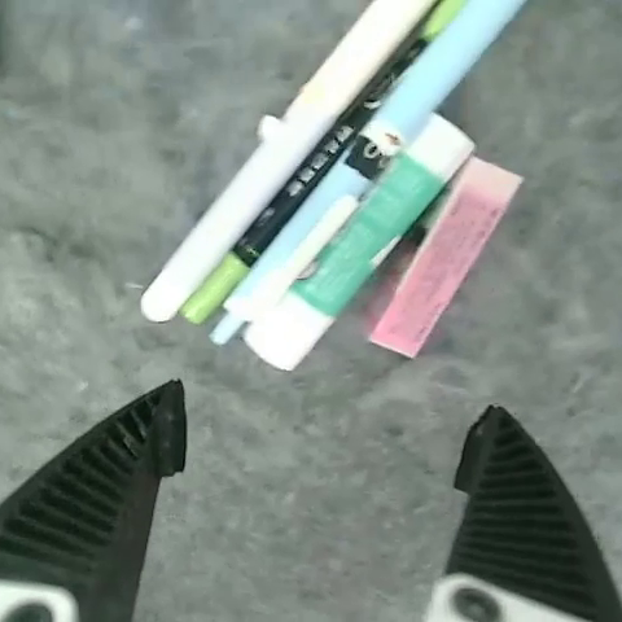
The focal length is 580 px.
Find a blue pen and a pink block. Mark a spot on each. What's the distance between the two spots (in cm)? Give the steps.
Blue pen: at (429, 80), depth ≈ 15.3 cm
Pink block: at (424, 277), depth ≈ 17.0 cm
Offset across the image ≈ 5.1 cm
Depth offset = 17.0 - 15.3 = 1.7 cm
Distance = √(offset across the image² + depth offset²) = √(5.1² + 1.7²) = 5.4 cm
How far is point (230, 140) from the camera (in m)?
0.168
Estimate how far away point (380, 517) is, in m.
0.217
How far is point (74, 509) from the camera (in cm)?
9.4
